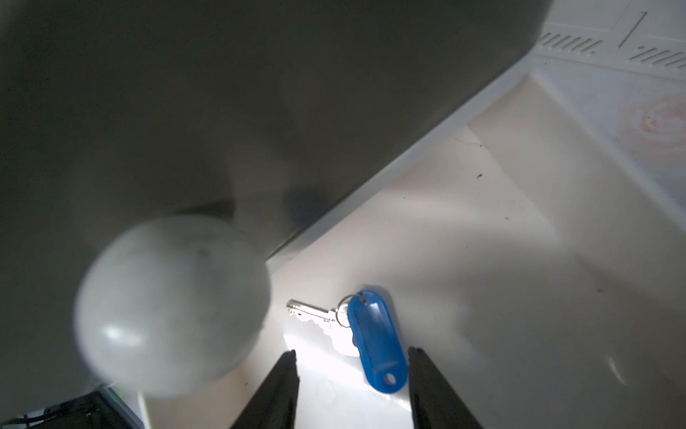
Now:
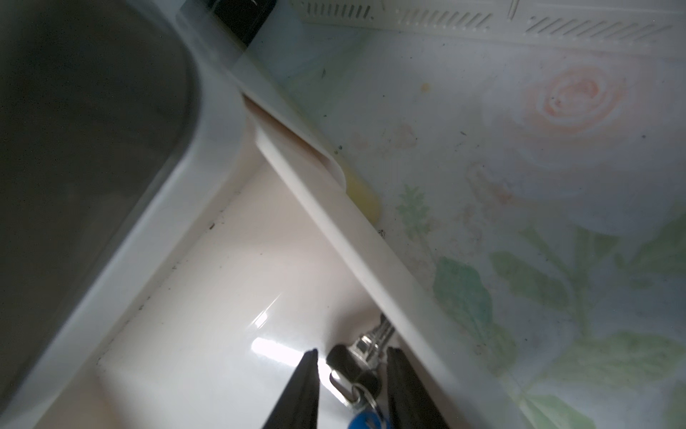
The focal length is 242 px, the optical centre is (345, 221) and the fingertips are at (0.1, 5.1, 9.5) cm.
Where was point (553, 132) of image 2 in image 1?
[649, 146]
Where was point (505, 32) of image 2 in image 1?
[608, 58]
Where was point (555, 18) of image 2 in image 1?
[662, 49]
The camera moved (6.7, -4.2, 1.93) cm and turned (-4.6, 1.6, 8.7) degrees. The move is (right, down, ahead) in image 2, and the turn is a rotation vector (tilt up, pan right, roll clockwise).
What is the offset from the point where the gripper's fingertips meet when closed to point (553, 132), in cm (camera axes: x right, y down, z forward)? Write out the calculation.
In image 1: (649, 146)
Lens distortion: small
Corrected for the turn = (649, 146) rotated by (4.6, -1.6, -8.7) degrees = (626, 82)
Disparity in x = 626 − 553 = 73 px
Pixels from centre = 626 − 345 = 281 px
Depth = (focal length × move right − pixels from centre × move ahead) ÷ disparity = (242 × 6.7 − 281 × 1.93) ÷ 73 = (1621.4 − 542.33) ÷ 73 = 1079.07 ÷ 73 = 14.8 cm
Right of the camera ≈ 12.8 cm
Down from the camera ≈ -5.2 cm
Offset = (right, down, depth) − fingertips = (12.8, -5.2, 14.8) − (0.1, 5.1, 9.5) = (12.7, -10.3, 5.3) cm
Between the fingers? no
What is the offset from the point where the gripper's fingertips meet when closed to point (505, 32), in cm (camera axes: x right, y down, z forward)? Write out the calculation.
In image 1: (608, 58)
Lens distortion: small
Corrected for the turn = (608, 58) rotated by (4.6, -1.6, -8.7) degrees = (581, -6)
Disparity in x = 581 − 505 = 76 px
Pixels from centre = 581 − 345 = 236 px
Depth = (focal length × move right − pixels from centre × move ahead) ÷ disparity = (242 × 6.7 − 236 × 1.93) ÷ 76 = (1621.4 − 455.48) ÷ 76 = 1165.92 ÷ 76 = 15.3 cm
Right of the camera ≈ 10.1 cm
Down from the camera ≈ -11.2 cm
Offset = (right, down, depth) − fingertips = (10.1, -11.2, 15.3) − (0.1, 5.1, 9.5) = (10.0, -16.3, 5.8) cm
Between the fingers? no
